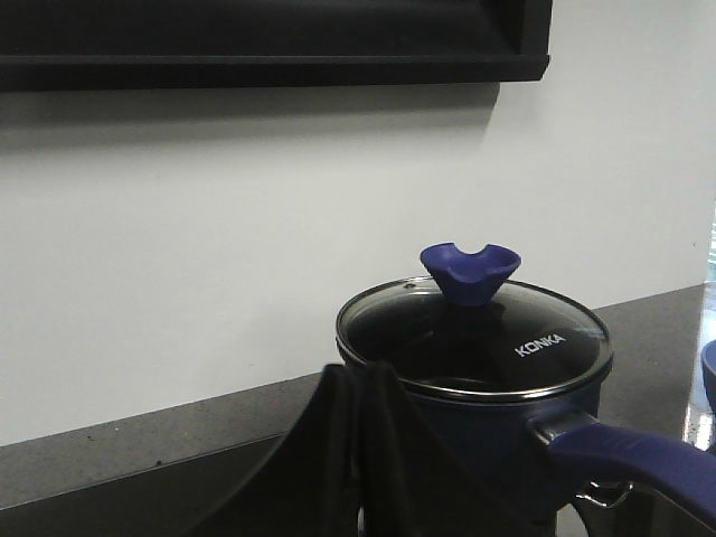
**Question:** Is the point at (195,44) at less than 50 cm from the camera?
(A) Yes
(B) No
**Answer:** A

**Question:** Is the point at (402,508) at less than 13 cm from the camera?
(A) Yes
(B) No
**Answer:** A

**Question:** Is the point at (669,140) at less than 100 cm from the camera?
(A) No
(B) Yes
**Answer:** B

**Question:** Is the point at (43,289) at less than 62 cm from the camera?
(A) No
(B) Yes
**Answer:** B

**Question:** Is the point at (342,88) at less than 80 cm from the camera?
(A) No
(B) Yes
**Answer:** B

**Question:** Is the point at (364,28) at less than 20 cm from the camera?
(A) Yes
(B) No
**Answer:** B

